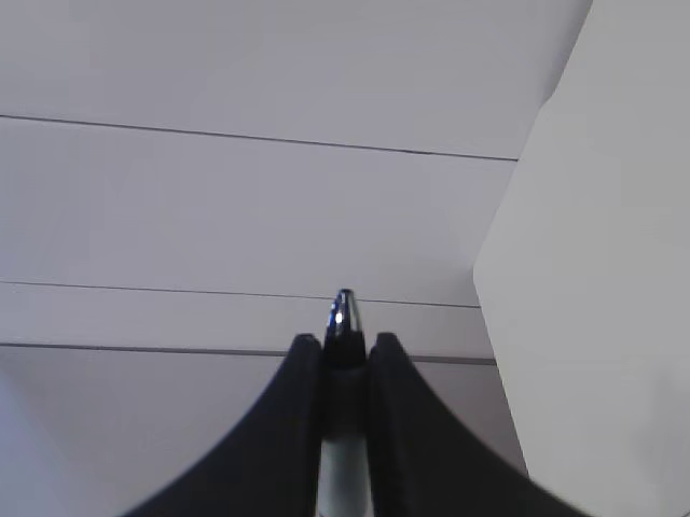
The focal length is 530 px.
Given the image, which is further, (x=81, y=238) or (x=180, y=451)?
(x=180, y=451)

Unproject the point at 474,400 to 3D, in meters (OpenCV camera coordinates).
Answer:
(0.320, 0.407, 1.331)

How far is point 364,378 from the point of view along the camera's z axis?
0.107 m

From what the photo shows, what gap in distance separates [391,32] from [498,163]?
0.320m

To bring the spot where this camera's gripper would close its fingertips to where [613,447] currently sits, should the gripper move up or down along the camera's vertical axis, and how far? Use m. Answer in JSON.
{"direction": "down", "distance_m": 0.224}

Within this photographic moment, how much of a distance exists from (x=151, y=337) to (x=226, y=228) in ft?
1.307

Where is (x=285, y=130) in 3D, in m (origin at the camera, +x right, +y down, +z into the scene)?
(-0.104, -0.180, 0.888)

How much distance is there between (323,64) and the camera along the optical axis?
0.812 meters

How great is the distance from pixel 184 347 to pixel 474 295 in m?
0.699

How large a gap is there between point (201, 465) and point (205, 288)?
1.110 meters

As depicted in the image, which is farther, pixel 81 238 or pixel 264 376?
pixel 264 376

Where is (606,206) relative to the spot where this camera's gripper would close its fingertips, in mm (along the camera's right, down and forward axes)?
(332, -66, 559)

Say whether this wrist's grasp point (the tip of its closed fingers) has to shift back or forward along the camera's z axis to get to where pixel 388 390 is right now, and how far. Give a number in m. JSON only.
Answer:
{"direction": "back", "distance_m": 0.030}

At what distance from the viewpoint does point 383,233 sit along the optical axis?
1.064 metres

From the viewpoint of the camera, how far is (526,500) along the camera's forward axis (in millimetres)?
61

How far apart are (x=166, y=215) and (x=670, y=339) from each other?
2.699ft

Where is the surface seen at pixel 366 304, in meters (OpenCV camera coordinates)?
(0.044, 0.153, 1.215)

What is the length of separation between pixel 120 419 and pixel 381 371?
1209 mm

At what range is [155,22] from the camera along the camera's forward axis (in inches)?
29.85

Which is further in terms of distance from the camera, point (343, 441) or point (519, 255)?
point (519, 255)

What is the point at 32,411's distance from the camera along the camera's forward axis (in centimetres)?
111.9

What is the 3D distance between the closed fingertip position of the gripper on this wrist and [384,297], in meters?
1.089

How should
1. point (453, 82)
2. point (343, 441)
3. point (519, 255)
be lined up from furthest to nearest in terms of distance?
point (519, 255) > point (453, 82) > point (343, 441)

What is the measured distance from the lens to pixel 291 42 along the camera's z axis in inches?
30.99

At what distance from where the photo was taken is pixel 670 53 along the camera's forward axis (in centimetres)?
57.9

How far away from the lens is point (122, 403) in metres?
1.165

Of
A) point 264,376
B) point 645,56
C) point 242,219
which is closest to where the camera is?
point 645,56
